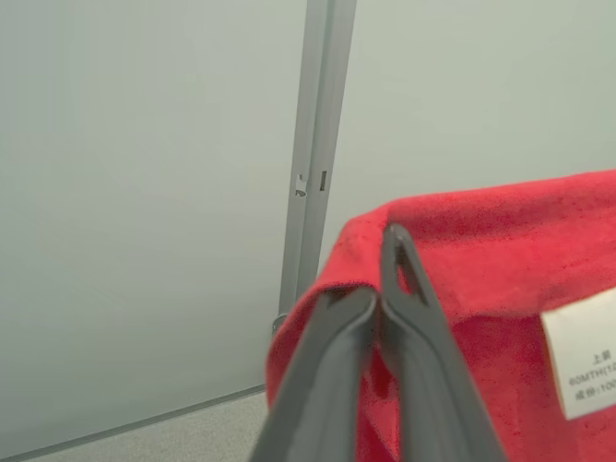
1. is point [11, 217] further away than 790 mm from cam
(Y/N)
N
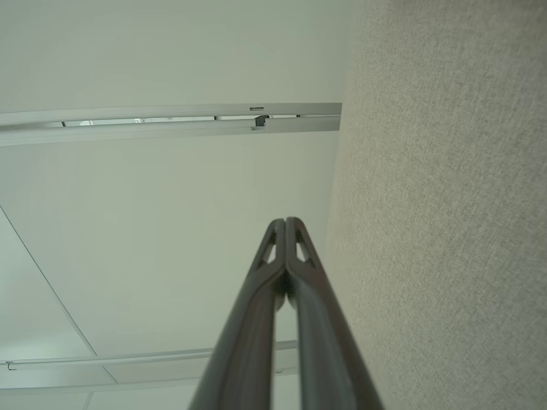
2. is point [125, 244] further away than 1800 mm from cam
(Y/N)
N
